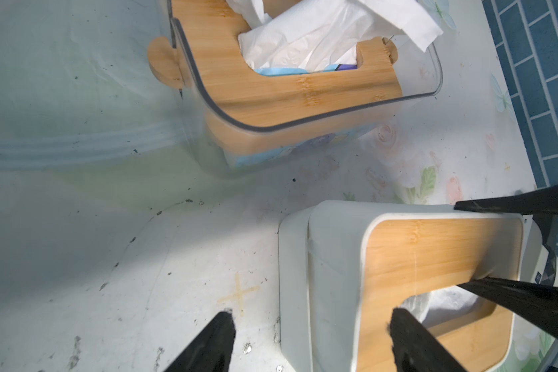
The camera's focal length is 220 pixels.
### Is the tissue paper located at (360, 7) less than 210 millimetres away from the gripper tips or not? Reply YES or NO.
YES.

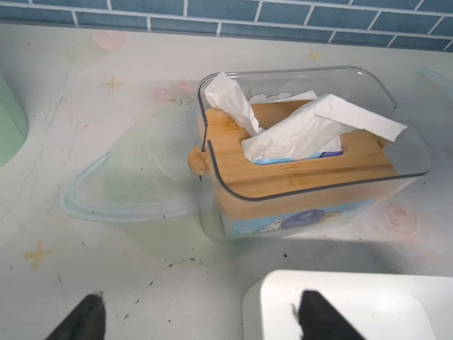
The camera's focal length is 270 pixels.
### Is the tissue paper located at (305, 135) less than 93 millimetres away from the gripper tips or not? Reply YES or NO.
NO.

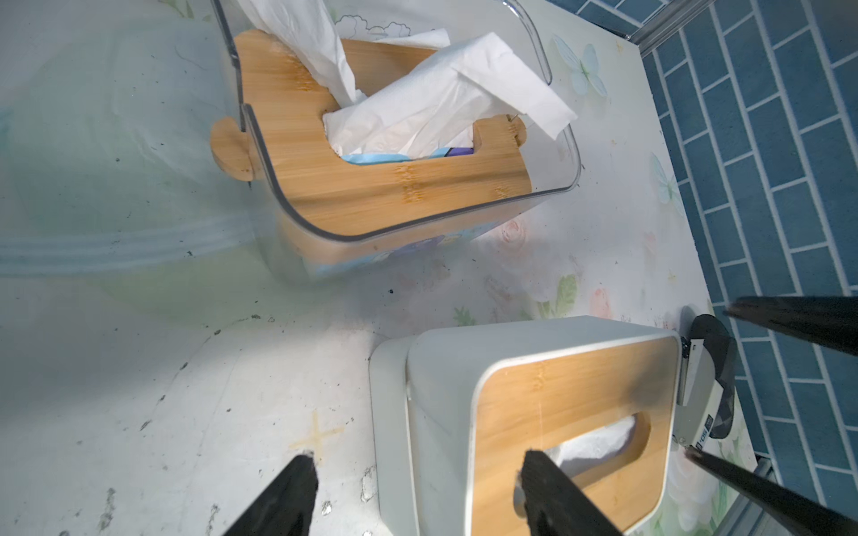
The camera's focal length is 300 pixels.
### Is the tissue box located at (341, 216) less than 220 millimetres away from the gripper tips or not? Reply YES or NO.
YES.

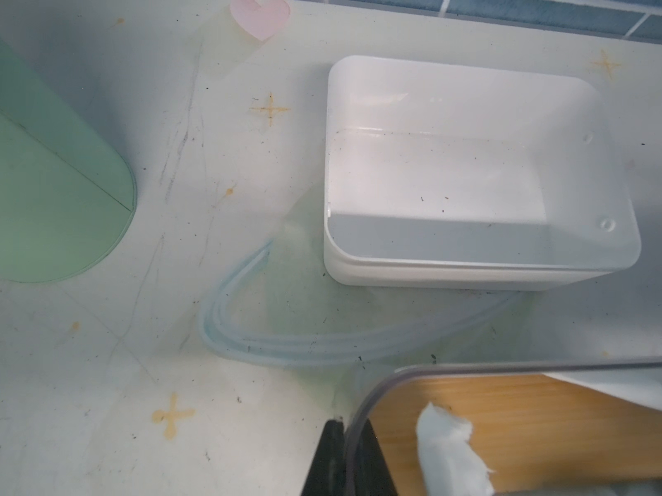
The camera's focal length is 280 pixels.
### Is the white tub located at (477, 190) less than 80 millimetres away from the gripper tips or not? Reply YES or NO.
NO.

